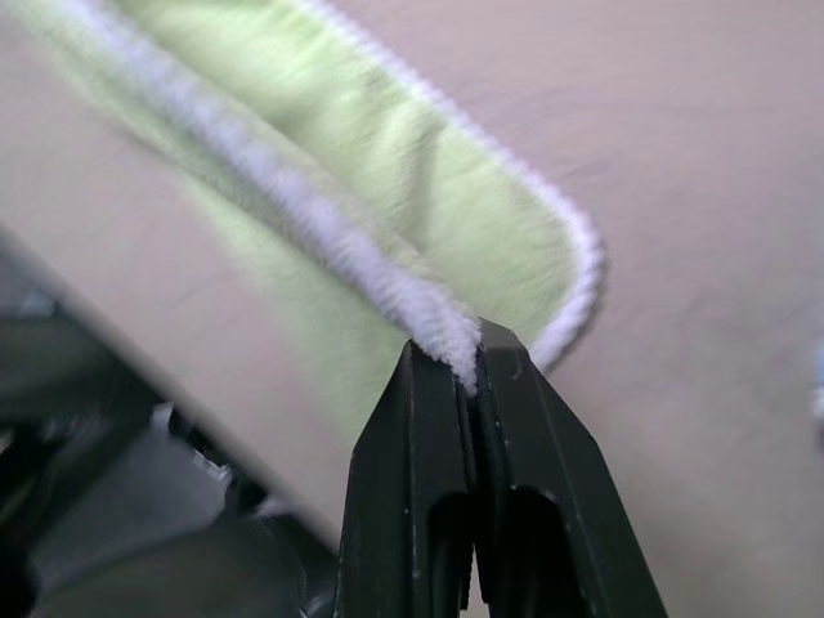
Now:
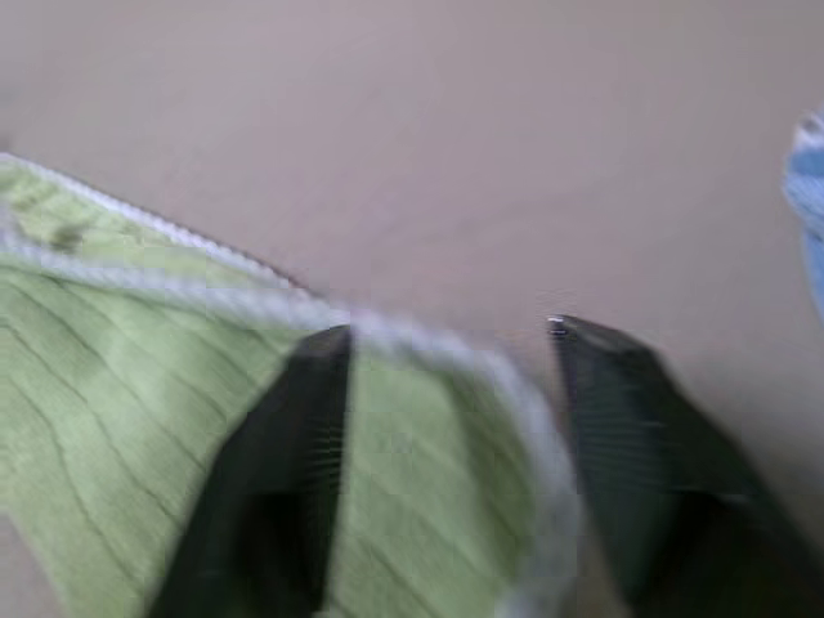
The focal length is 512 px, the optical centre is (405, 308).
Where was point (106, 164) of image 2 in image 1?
out of view
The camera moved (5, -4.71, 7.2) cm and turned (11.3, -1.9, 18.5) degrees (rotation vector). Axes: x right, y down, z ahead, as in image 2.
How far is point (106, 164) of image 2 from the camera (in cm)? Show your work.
Same point in image 1: out of view, so can't triangulate
Estimated depth ≈ 27.7 cm
